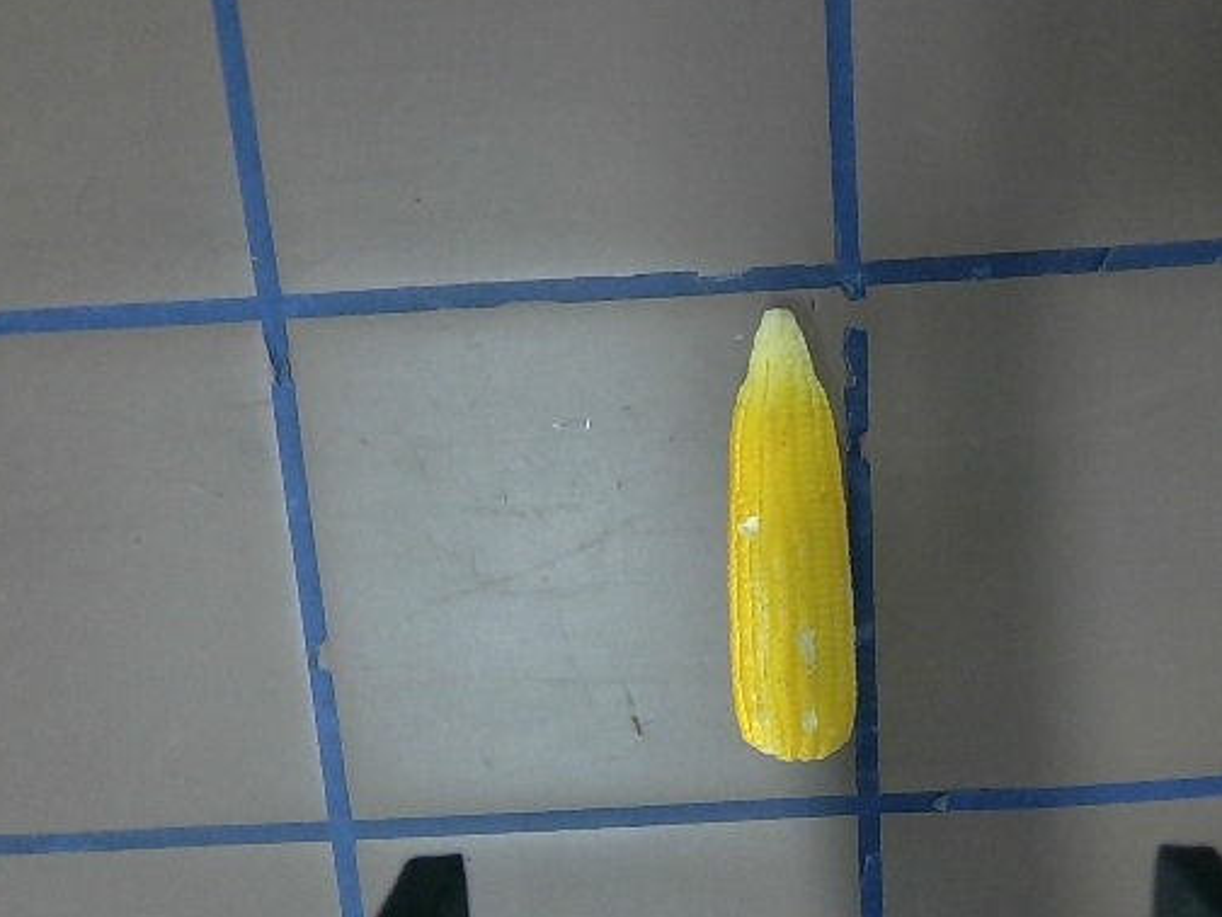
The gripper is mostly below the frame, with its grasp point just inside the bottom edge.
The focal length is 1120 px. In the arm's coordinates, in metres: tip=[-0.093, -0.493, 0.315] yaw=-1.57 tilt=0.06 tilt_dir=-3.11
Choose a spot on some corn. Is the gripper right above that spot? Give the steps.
Corn: at (794, 547)
Where the gripper would land: (750, 502)
Gap right in the image: about 0.016 m
Gap up in the image: about -0.017 m
Image right, in the arm's axes = (cos(yaw), sin(yaw)) = (cos(-1.57), sin(-1.57)) = (0.001, -1.000)
Image up, in the arm's axes = (-sin(yaw), cos(yaw)) = (1.000, 0.001)
Move = gap right * image right + gap up * image up = 0.016 * (0.001, -1.000) + (-0.017) * (1.000, 0.001) = (-0.017, -0.016) m
Target = tip + move = (-0.093, -0.493) + (-0.017, -0.016) = (-0.110, -0.509) m
Length of the move = sqrt((-0.017)^2 + (-0.016)^2) = 0.023 m
Lined up (within 0.02 m)? 0.023 >= 0.02, so no
